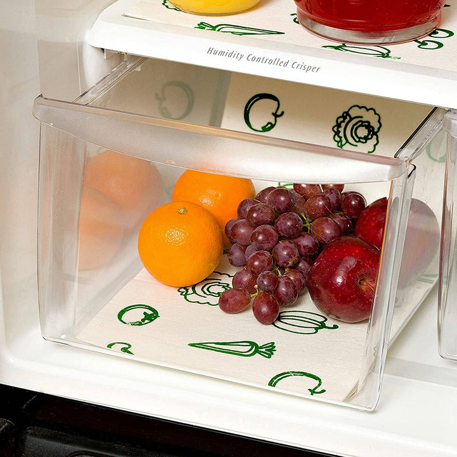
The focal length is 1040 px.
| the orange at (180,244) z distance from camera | 36.3 inches |
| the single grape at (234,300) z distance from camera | 36.2 inches |
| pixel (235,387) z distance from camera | 34.0 inches |
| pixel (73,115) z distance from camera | 31.7 inches |
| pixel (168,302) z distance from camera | 37.0 inches |
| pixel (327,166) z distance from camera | 30.2 inches |
